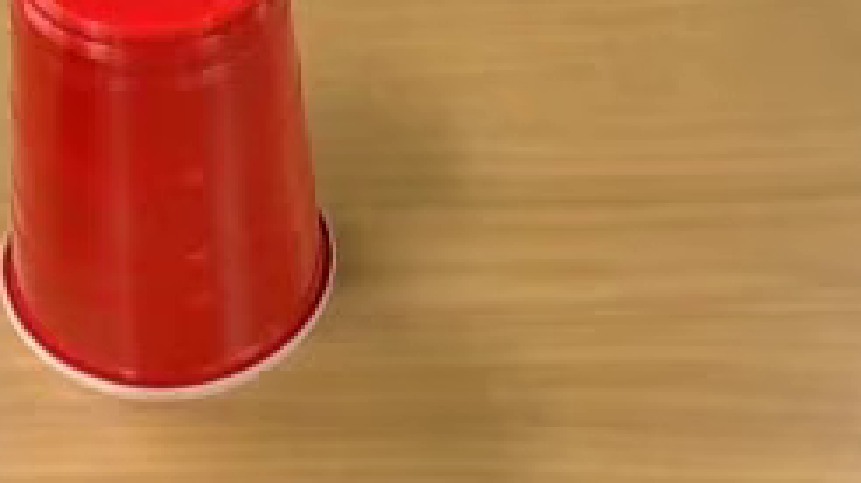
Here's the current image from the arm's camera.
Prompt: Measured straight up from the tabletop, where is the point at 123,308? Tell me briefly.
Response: Measured up from the tabletop, the point at 123,308 is at 2.9 cm.

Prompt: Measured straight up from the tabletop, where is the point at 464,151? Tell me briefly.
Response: Measured up from the tabletop, the point at 464,151 is at 0.0 cm.

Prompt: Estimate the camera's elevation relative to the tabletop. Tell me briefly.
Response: The lens's height over the tabletop is 31.5 cm.

